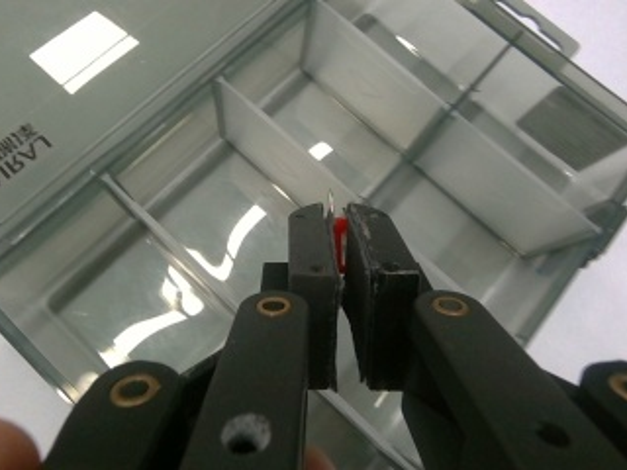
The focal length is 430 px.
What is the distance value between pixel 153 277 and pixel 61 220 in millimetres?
43

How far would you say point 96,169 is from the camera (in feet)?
0.411

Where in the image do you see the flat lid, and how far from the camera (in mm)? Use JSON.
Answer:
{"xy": [4, 108], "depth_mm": 166}

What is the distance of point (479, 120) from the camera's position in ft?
0.647

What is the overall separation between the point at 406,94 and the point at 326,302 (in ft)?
0.350

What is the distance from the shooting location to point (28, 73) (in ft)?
0.562

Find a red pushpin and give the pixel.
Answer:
[339, 243]

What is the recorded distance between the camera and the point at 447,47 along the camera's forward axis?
0.207 metres

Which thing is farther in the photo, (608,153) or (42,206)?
(608,153)

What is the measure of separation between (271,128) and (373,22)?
0.340 ft

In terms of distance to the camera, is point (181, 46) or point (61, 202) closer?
point (61, 202)

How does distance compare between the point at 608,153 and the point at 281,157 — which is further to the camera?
the point at 608,153

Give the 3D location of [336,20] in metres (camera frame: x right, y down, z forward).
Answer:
(0.008, -0.077, 0.153)

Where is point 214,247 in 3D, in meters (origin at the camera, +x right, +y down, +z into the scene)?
(-0.039, 0.005, 0.165)

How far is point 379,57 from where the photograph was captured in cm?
15.1

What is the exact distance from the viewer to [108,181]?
0.126 m

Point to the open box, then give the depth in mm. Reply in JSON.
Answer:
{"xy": [502, 171], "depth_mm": 151}

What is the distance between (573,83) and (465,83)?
48 mm

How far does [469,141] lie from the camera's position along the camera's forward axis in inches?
5.97

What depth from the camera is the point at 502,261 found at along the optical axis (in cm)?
18.1
